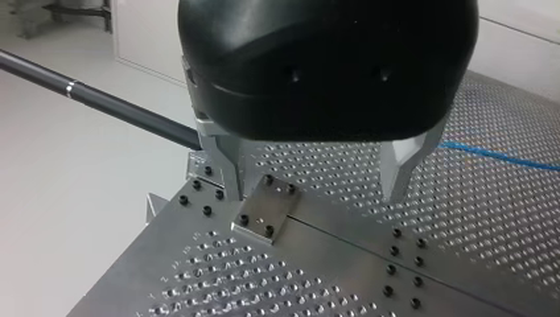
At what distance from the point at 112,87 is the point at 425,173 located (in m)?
1.54

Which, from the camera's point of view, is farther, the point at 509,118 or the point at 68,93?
the point at 509,118

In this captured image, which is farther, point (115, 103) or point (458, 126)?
point (458, 126)

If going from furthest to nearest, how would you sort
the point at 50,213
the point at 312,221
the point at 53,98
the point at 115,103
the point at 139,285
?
the point at 53,98 > the point at 50,213 > the point at 115,103 > the point at 312,221 > the point at 139,285

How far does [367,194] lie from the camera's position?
53.8 cm

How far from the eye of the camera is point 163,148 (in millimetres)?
1576

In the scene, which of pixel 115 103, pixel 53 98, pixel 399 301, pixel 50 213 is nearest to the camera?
pixel 399 301

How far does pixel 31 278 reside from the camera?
105.8 cm

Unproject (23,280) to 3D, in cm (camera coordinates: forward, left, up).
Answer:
(104.8, 68.2, -28.6)

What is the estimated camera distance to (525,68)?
1.35 meters

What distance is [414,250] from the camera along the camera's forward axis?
1.568 ft

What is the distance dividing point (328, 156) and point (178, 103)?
133.9 centimetres

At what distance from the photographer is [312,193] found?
20.19 inches

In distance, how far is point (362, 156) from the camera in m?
0.60

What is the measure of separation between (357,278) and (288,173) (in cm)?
16.8

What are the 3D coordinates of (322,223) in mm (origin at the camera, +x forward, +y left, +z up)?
(476, -46, -63)

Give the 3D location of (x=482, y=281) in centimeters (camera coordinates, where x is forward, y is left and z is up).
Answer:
(46.6, -22.9, -12.8)

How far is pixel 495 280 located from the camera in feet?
1.55

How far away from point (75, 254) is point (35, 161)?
0.43 meters

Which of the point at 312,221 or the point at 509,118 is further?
the point at 509,118

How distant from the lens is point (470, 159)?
672 mm

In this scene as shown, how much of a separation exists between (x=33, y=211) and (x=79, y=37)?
1155 mm

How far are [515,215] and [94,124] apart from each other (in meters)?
1.49
